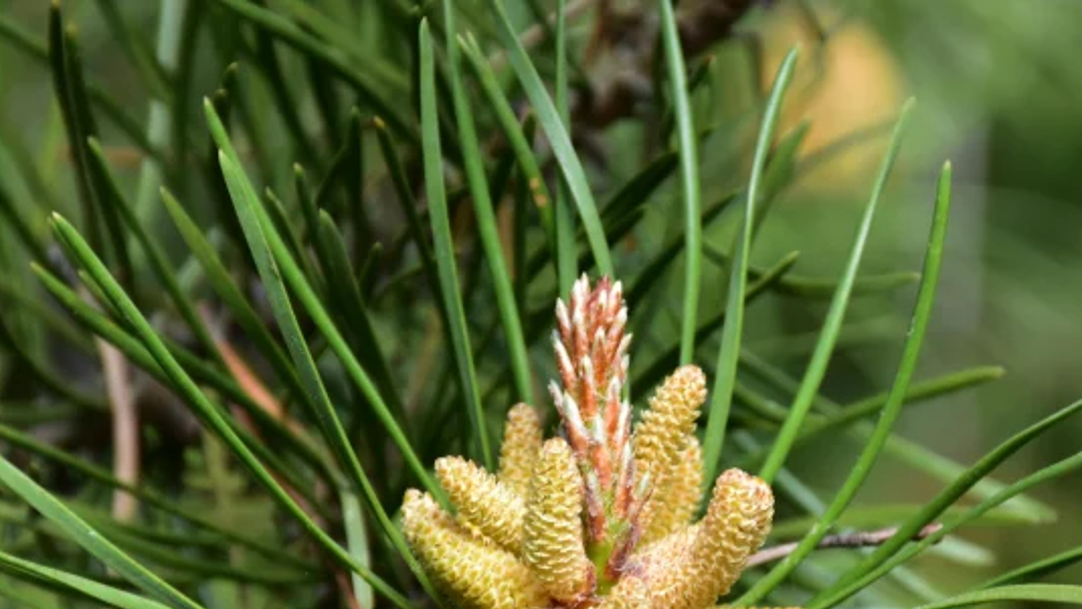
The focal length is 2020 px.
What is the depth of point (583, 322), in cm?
15.3
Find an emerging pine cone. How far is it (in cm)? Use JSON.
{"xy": [599, 585], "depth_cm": 15.8}
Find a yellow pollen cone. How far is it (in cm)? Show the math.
Location: (557, 525)
Opposite edges: (551, 440), (563, 601)
Span in the image = sqrt((563 - 551)**2 + (601 - 440)**2) = 161 px
Real span ~ 1.2 cm
Depth = focal length * real span / span in the image = 2020 * 1.2 / 161 = 15.1 cm
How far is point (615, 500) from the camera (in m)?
0.154
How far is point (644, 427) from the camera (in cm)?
15.7
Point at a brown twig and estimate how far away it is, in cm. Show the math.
Location: (838, 543)
Opposite edges: (749, 559), (941, 527)
Span in the image = sqrt((941 - 749)**2 + (559 - 527)**2) = 195 px
Real span ~ 1.6 cm
Depth = focal length * real span / span in the image = 2020 * 1.6 / 195 = 16.6 cm
